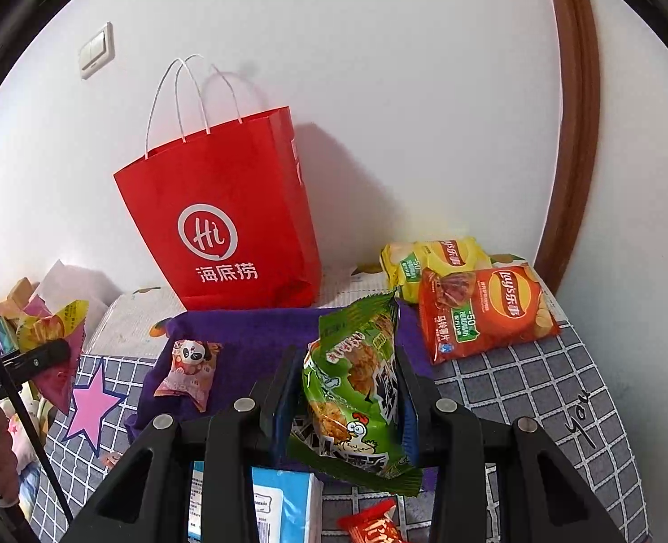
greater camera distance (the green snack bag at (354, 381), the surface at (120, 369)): the surface at (120, 369)
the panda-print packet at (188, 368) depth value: 0.286 metres
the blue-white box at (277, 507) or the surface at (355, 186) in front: the blue-white box at (277, 507)
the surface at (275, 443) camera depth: 0.066 metres
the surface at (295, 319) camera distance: 0.358 metres
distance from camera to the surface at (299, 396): 0.097 metres
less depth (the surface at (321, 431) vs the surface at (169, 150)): the surface at (321, 431)
